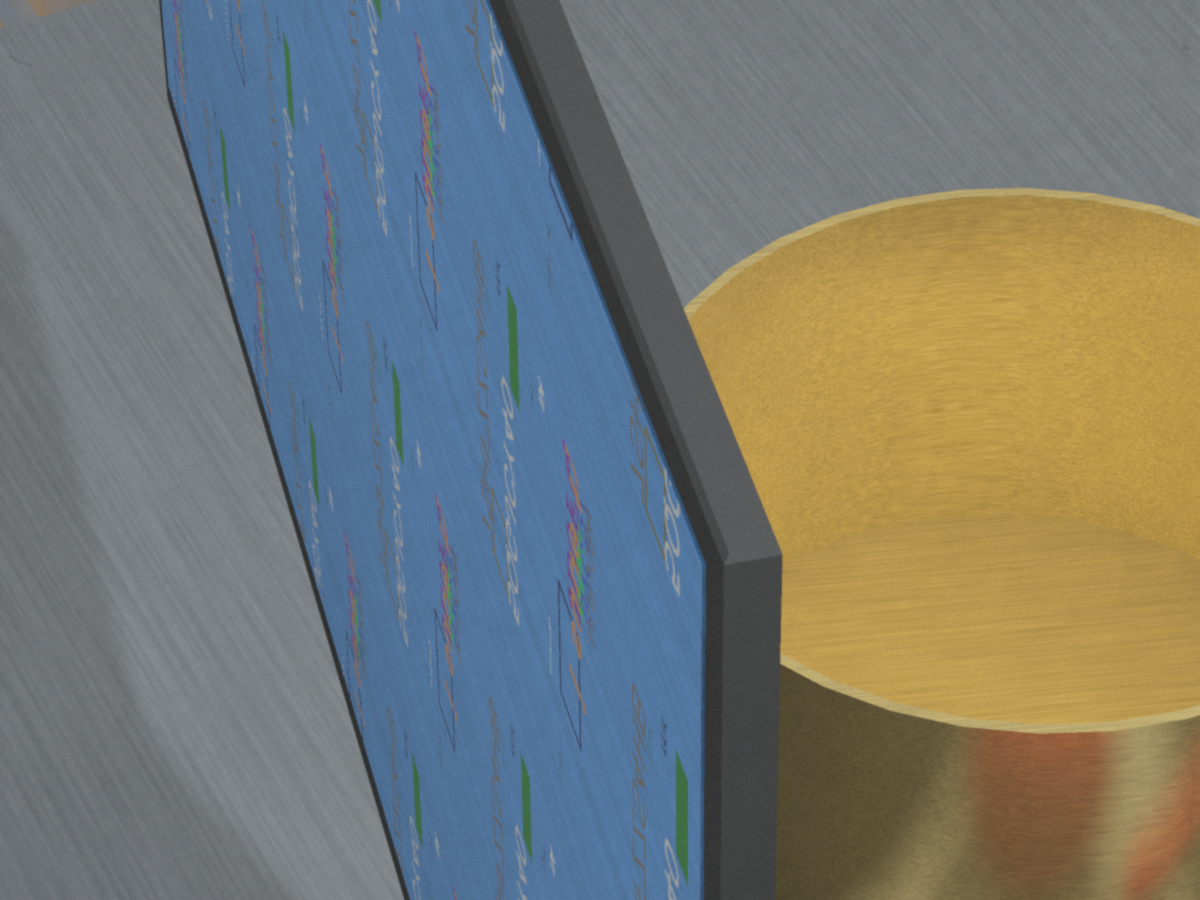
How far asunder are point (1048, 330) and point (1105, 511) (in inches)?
2.51

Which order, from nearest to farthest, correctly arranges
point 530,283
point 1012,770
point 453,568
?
point 530,283
point 453,568
point 1012,770

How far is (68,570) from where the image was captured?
4.381ft

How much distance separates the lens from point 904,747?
113.5cm

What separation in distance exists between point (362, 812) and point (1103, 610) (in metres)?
0.210

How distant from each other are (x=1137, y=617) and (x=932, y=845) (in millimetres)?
174

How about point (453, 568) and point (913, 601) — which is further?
point (913, 601)

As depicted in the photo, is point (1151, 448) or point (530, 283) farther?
point (1151, 448)

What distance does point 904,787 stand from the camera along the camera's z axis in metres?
1.145

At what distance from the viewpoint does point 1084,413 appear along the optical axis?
131.3 centimetres

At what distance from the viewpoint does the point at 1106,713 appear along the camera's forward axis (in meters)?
1.283

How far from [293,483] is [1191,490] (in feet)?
1.006

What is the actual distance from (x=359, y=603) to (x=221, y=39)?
0.150 metres

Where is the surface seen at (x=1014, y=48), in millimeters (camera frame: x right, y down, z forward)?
(129, -125, 1505)

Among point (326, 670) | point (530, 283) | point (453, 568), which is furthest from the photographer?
point (326, 670)

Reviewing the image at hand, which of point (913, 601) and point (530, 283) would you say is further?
point (913, 601)

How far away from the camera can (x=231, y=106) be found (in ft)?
3.622

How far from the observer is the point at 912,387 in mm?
1307

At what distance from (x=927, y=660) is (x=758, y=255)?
0.412 ft

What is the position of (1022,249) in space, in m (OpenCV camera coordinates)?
(0.112, -0.053, 1.280)

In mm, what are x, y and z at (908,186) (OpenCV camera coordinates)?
(93, -79, 1456)

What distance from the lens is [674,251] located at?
1434 mm

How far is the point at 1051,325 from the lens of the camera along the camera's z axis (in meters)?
1.295
